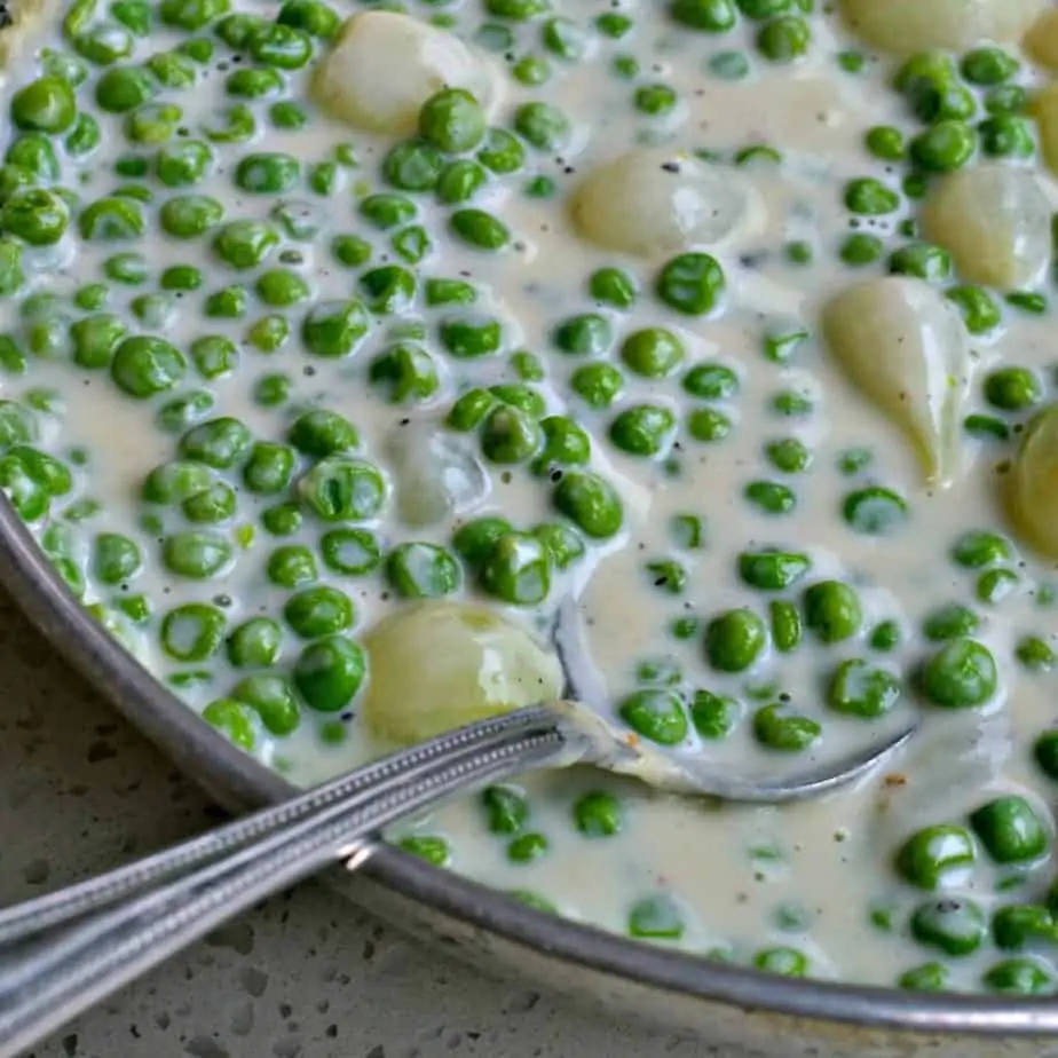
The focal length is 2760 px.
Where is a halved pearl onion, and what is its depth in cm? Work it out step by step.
Pixel: (905, 361)
Edges: (866, 281), (957, 471)
Span in the image = √((957 − 866)² + (471 − 281)²) = 211 px
True span ≈ 2.3 cm
Distance from the camera = focal length × true span / span in the image = 2760 × 2.3 / 211 = 30.1 cm
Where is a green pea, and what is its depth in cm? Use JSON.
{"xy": [342, 489], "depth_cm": 28.9}
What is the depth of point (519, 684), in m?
0.276
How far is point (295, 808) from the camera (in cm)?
25.0
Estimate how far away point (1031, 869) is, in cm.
27.7
